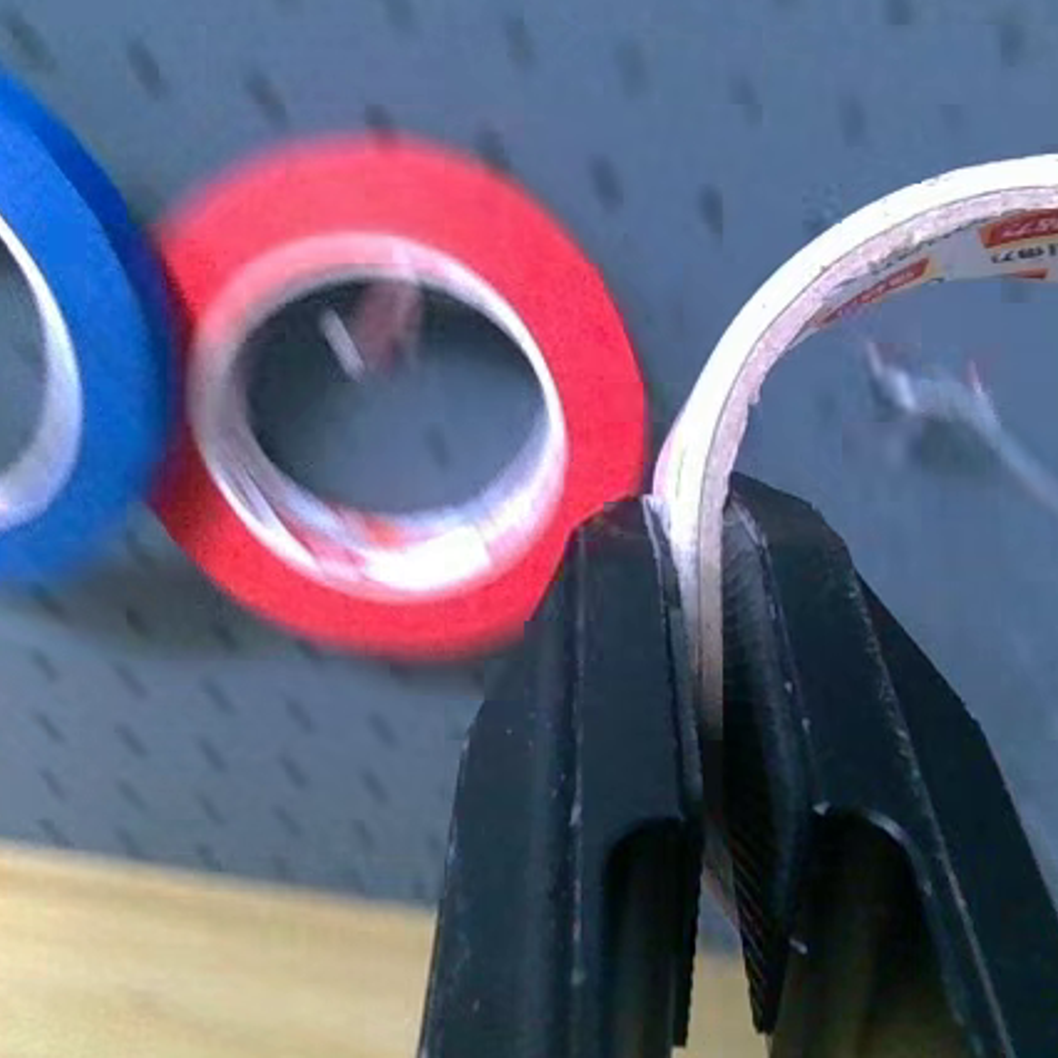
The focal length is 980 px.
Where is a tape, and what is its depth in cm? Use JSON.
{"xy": [232, 249], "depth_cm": 19.2}
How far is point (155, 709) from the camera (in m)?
0.290
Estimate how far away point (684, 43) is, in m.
0.194
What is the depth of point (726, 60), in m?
0.196
